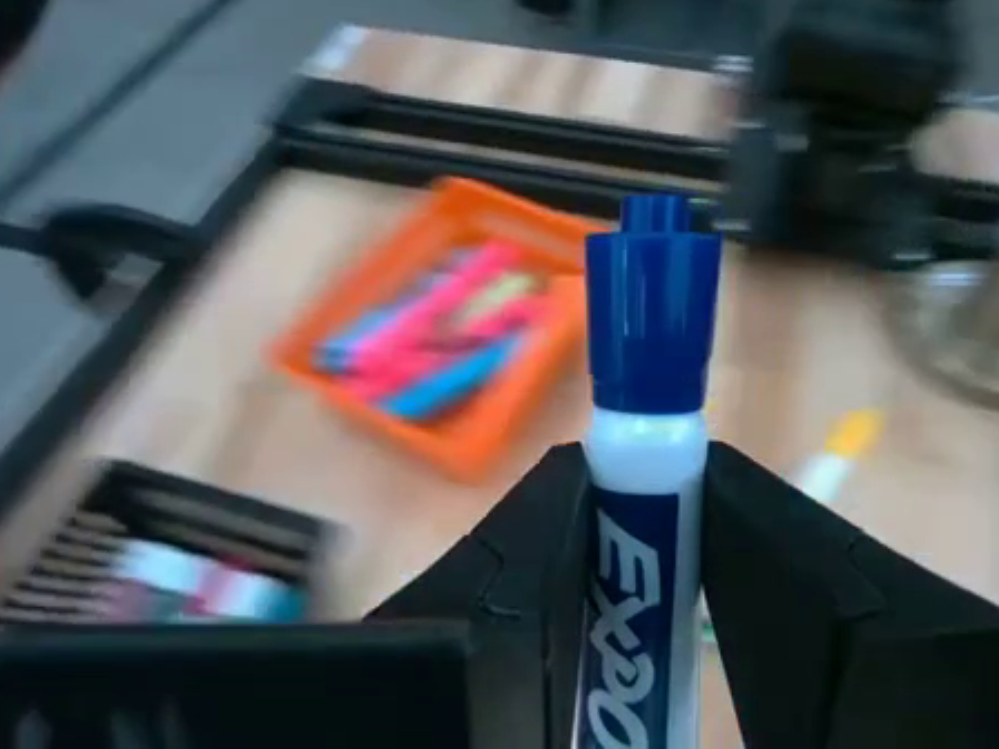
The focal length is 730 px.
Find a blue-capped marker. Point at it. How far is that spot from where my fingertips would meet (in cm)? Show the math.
Where the fingertips would meet: pixel (647, 481), depth ≈ 11.0 cm
Blue-capped marker: pixel (652, 261), depth ≈ 8.9 cm
Forward = object depth − fingertip depth = 8.9 − 11.0 = -2.1 cm
Right of the fingertips ≈ -0.1 cm
Down from the fingertips ≈ -3.0 cm
Total distance = √(forward² + right² + down²) = √((-2.1)² + (-0.1)² + (-3.0)²) = 3.7 cm
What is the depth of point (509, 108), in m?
0.542
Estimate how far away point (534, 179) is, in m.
0.478
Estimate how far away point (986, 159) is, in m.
0.502
